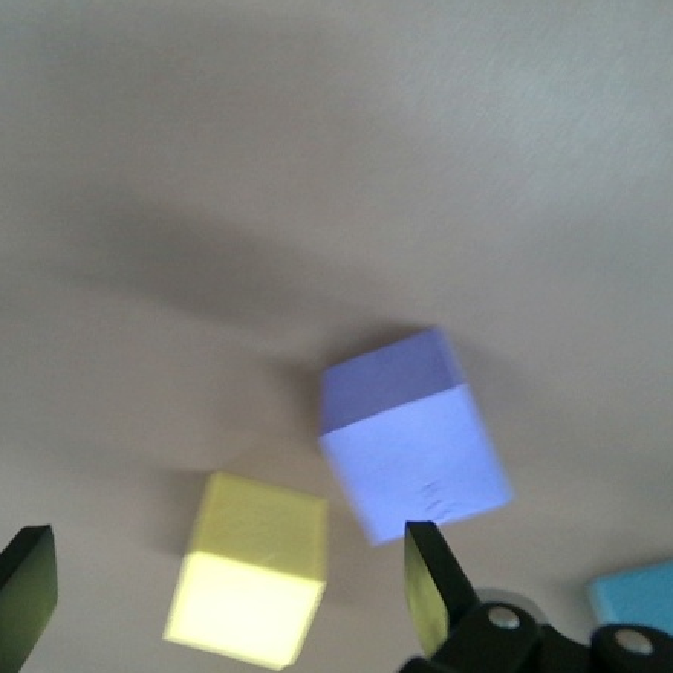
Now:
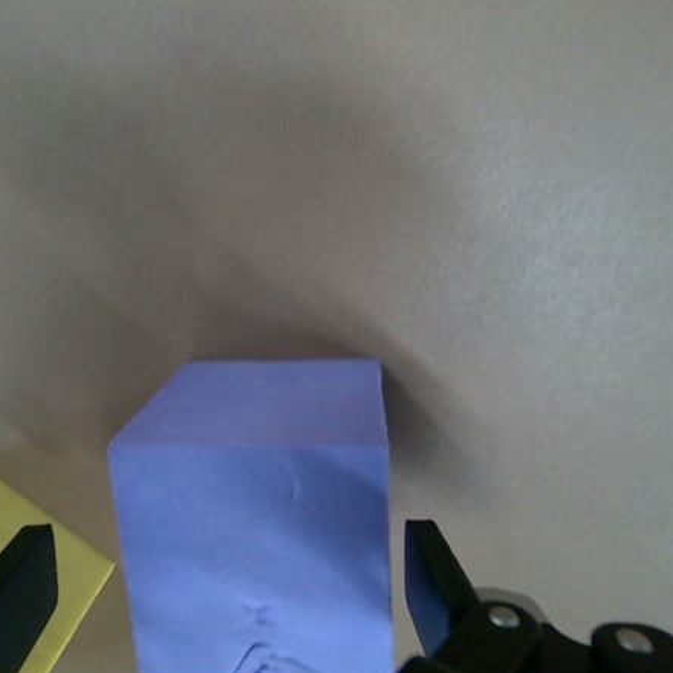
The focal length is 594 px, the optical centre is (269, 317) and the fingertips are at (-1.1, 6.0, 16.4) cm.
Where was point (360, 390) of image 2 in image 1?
[433, 355]
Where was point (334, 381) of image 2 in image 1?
[420, 354]
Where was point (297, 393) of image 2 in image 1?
[403, 370]
